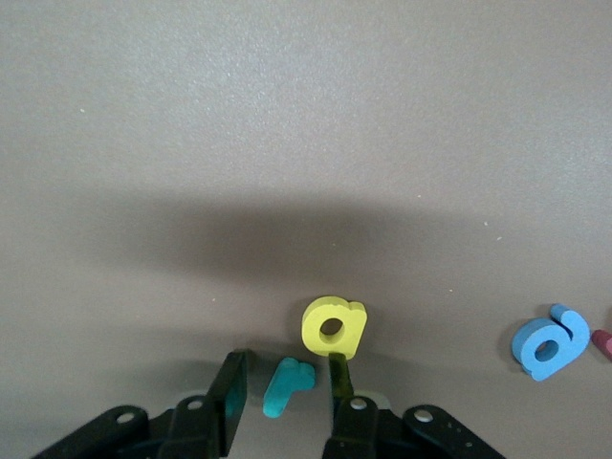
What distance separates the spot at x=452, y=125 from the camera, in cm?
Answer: 14.7 centimetres
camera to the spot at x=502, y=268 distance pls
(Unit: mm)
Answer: 161 millimetres
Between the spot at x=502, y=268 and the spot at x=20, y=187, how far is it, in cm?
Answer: 19.7 centimetres
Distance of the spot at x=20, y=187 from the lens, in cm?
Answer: 13.8 centimetres
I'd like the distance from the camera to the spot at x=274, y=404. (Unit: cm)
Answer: 15.7 centimetres
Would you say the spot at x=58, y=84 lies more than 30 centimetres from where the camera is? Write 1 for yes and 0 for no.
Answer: 0
